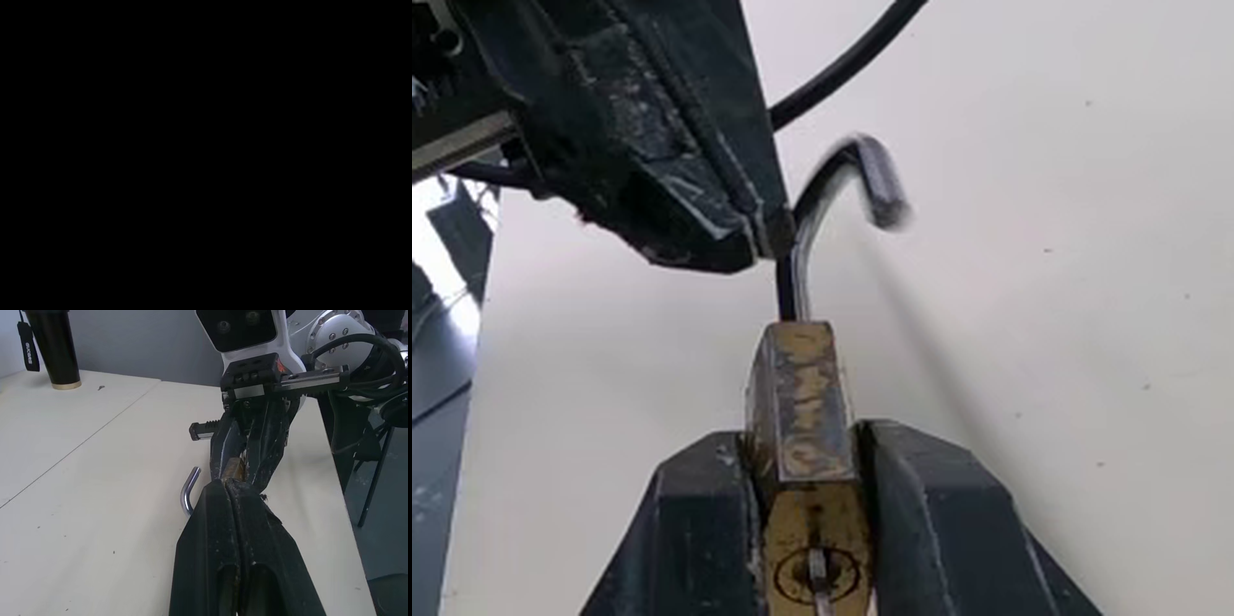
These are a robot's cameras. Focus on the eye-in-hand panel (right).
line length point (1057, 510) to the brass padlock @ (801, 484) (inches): 7
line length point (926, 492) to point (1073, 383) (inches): 8
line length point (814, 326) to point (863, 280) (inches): 9
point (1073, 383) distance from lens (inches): 11
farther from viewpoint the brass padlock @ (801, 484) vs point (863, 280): point (863, 280)
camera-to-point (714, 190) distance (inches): 5
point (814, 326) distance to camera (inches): 4
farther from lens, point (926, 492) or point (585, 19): point (585, 19)
